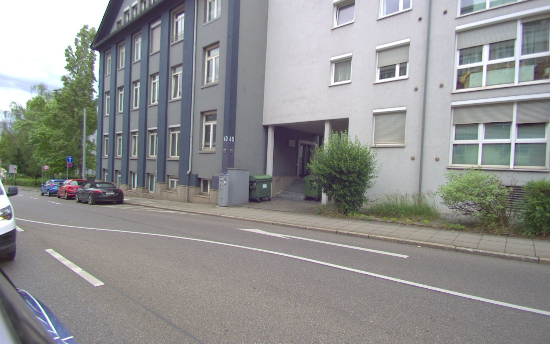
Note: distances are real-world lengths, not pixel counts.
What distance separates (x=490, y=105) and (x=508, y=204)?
391cm

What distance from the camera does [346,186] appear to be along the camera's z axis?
10.7 m

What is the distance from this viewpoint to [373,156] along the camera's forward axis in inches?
493

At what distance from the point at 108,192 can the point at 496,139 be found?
62.0ft

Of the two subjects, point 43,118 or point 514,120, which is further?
point 43,118

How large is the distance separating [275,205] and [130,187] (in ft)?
48.5

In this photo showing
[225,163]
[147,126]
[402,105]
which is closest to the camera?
[402,105]

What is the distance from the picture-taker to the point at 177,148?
18903mm

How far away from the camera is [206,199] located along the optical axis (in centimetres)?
1597

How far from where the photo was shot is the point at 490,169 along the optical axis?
9.85 metres

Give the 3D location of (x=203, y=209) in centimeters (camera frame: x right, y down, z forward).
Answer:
(-332, 185, 1416)

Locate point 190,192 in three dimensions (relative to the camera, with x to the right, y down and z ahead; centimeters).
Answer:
(-483, 123, 1711)

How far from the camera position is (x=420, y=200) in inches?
390

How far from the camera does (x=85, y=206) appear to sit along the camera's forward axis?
53.1 feet

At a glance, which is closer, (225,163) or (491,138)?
(491,138)

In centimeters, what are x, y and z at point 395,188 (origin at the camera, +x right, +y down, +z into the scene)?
(520, 71, 1194)

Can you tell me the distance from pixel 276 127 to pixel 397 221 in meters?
10.3

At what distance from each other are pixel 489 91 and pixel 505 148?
1968mm

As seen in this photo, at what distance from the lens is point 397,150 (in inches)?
469

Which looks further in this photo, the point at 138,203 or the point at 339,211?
the point at 138,203

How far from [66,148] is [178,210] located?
30.1 meters

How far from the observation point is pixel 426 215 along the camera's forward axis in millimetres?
9619

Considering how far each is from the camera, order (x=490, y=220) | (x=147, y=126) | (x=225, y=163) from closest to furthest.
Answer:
(x=490, y=220)
(x=225, y=163)
(x=147, y=126)
